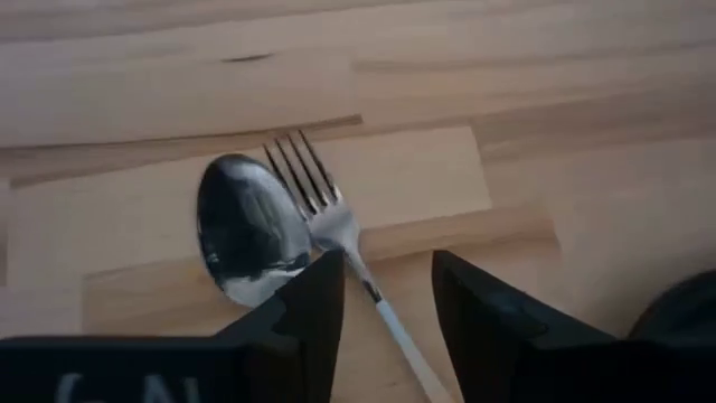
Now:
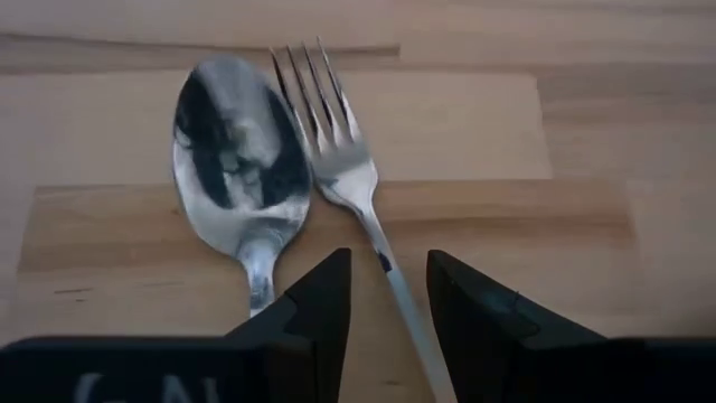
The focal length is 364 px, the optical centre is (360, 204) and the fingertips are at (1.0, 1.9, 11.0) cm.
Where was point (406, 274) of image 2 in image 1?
[392, 304]
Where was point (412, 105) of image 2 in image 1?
[378, 163]
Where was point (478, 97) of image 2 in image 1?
[428, 149]
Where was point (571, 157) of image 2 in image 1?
[505, 188]
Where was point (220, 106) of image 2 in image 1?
[233, 196]
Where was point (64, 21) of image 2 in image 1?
[84, 130]
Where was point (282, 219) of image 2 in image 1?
[291, 274]
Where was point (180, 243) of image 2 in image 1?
[209, 303]
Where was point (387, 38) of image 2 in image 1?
[350, 110]
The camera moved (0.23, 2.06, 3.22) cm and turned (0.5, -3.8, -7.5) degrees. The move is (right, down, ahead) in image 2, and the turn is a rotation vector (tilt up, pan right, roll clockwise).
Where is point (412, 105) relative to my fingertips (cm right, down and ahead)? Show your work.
Same point in image 1: (378, 163)
Lens distortion: small
Corrected for the turn = (378, 163) rotated by (-0.5, 3.8, 7.5) degrees = (407, 170)
Shift in y = 170 - 105 = 65 px
Pixels from centre = 170 - 204 = -34 px
Depth = (focal length * move down - pixels from centre * move ahead) / shift = (364 * 2.06 - (-34) * 3.22) / 65 = (749.84 - (-109.48)) / 65 = 859.32 / 65 = 13.2 cm
Right of the camera = (x - centre x) * depth / focal length = (412 - 360) * 13.2 / 364 = 1.9 cm
Down from the camera = (y - centre y) * depth / focal length = (105 - 204) * 13.2 / 364 = -3.6 cm
Offset = (right, down, depth) - fingertips = (1.9, -3.6, 13.2) - (1.0, 1.9, 11.0) = (0.9, -5.5, 2.2) cm
If I closed now, would that point be between the fingertips? no
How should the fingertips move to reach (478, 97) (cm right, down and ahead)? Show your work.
Same point in image 1: (428, 149)
Lens distortion: small
Corrected for the turn = (428, 149) rotated by (-0.5, 3.8, 7.5) degrees = (460, 162)
Shift in y = 162 - 97 = 65 px
Pixels from centre = 162 - 204 = -42 px
Depth = (focal length * move down - pixels from centre * move ahead) / shift = (364 * 2.06 - (-42) * 3.22) / 65 = (749.84 - (-135.24)) / 65 = 885.08 / 65 = 13.6 cm
Right of the camera = (x - centre x) * depth / focal length = (478 - 360) * 13.6 / 364 = 4.4 cm
Down from the camera = (y - centre y) * depth / focal length = (97 - 204) * 13.6 / 364 = -4.0 cm
Offset = (right, down, depth) - fingertips = (4.4, -4.0, 13.6) - (1.0, 1.9, 11.0) = (3.4, -5.9, 2.6) cm
If I closed now, would that point be between the fingertips? no
